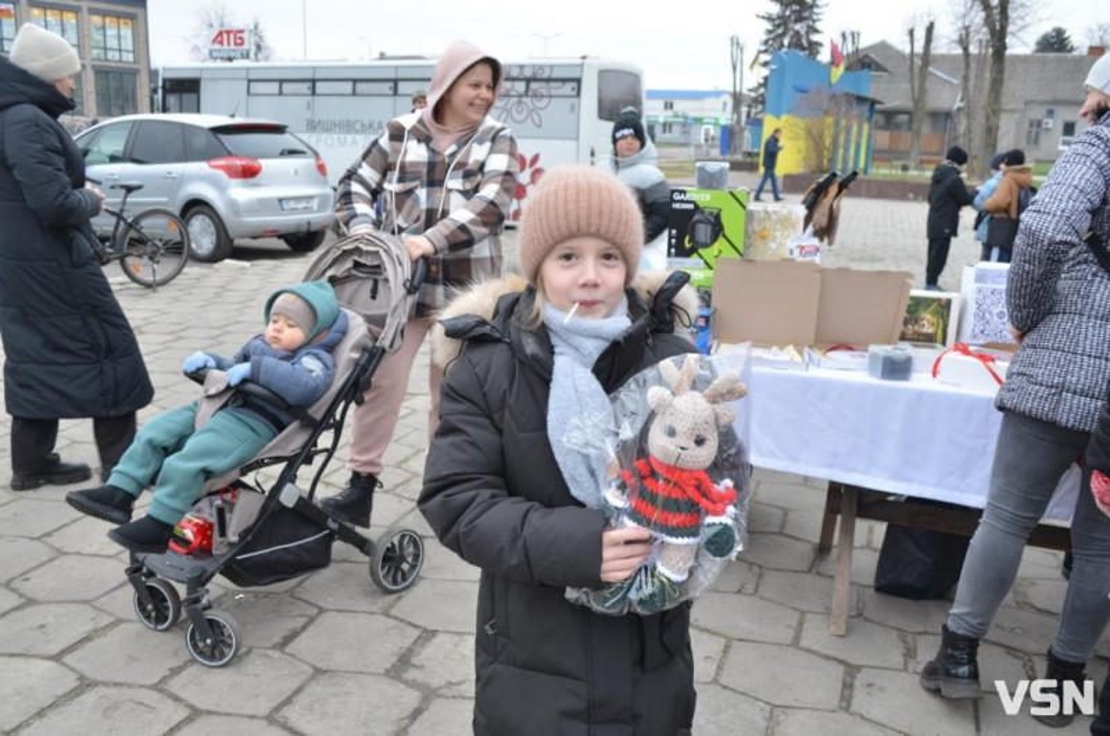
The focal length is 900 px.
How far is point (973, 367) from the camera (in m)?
3.19
